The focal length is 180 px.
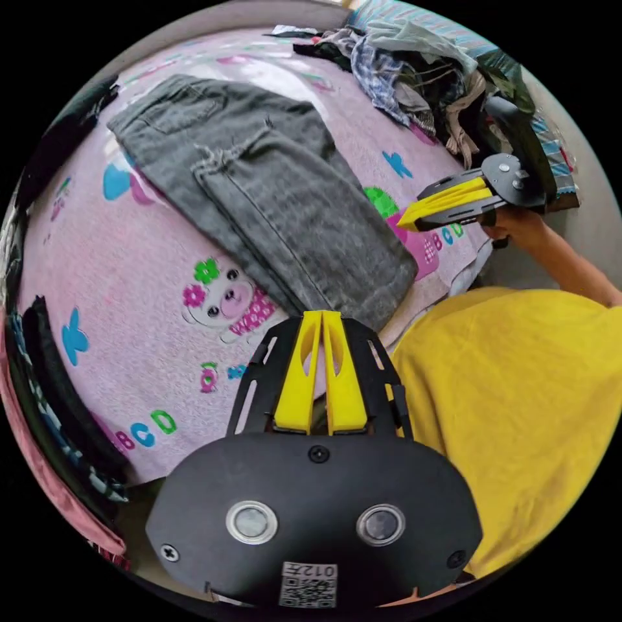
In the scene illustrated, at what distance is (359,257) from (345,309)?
0.236ft

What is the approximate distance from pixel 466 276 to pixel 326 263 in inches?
15.77

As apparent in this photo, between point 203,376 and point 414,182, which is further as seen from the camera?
point 414,182

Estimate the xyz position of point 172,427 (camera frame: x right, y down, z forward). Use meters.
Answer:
(-0.205, 0.161, 0.183)

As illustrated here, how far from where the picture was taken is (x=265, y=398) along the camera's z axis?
0.07 metres

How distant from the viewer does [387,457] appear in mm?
44

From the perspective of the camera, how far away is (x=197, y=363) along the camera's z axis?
0.655ft

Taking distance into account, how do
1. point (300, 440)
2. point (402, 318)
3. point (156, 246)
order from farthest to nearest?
point (402, 318) → point (156, 246) → point (300, 440)

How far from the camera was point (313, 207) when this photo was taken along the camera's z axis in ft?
0.68

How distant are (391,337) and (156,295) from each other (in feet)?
1.13

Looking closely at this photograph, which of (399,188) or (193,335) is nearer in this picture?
(193,335)

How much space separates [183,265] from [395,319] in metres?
0.32

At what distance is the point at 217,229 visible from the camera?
0.594 ft

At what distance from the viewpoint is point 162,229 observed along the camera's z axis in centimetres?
17.8

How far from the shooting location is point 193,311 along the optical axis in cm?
19.9

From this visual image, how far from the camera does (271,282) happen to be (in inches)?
8.37

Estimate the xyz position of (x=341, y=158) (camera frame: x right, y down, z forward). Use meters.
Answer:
(0.045, -0.257, 0.230)

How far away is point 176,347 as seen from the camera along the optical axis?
0.626ft

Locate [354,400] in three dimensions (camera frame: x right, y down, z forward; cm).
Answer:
(1.6, 3.5, 6.9)

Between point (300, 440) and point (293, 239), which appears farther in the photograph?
point (293, 239)

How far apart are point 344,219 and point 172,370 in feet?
0.99

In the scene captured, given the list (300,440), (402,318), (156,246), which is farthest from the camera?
(402,318)

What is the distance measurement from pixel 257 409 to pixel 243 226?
19.3 cm
